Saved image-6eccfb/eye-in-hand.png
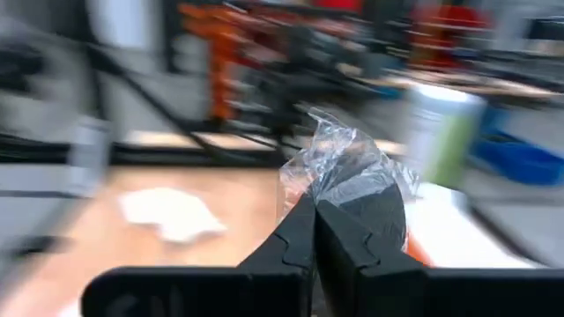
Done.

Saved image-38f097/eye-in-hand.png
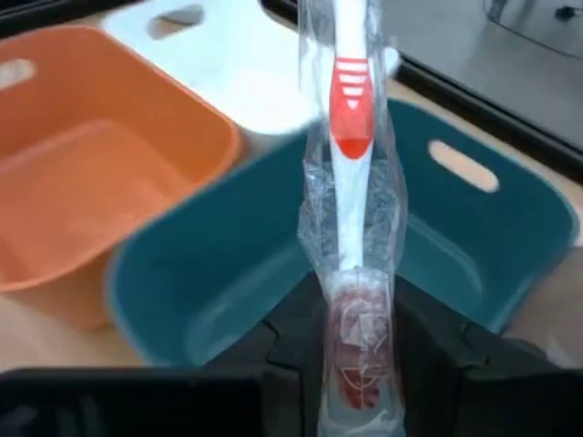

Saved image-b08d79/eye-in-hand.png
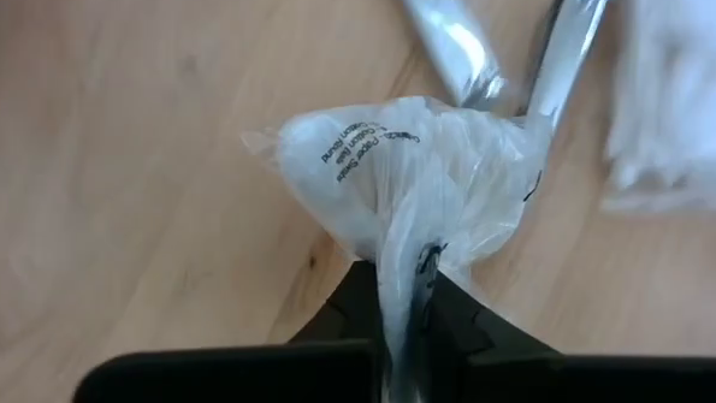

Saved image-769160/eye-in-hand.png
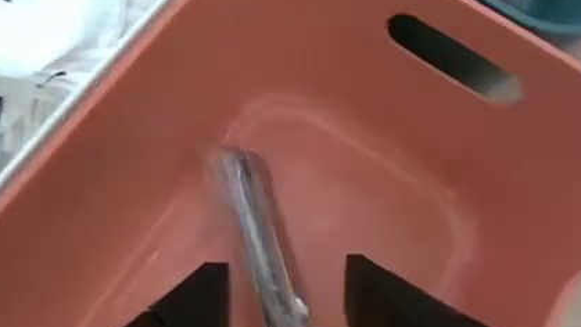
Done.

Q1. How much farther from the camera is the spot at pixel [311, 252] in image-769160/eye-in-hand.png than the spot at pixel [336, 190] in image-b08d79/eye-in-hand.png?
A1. 0.09 metres

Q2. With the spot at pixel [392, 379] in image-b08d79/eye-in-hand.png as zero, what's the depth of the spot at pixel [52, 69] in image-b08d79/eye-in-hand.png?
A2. about 0.03 metres

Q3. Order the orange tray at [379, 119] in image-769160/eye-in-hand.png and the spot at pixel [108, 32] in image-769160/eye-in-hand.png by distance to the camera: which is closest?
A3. the spot at pixel [108, 32] in image-769160/eye-in-hand.png

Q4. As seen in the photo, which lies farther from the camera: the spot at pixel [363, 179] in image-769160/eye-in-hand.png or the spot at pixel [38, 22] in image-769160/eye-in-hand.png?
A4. the spot at pixel [363, 179] in image-769160/eye-in-hand.png

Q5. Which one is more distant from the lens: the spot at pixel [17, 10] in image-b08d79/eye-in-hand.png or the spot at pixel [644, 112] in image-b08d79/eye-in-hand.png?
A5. the spot at pixel [644, 112] in image-b08d79/eye-in-hand.png

